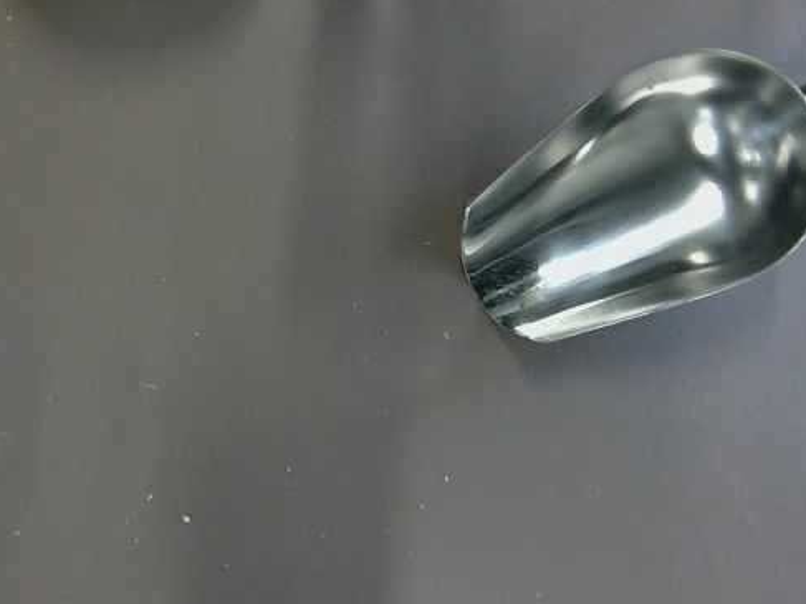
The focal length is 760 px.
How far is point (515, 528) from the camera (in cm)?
32.8
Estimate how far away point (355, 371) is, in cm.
34.3
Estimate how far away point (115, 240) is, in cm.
36.2
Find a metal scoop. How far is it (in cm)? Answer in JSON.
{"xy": [646, 196], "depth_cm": 30.9}
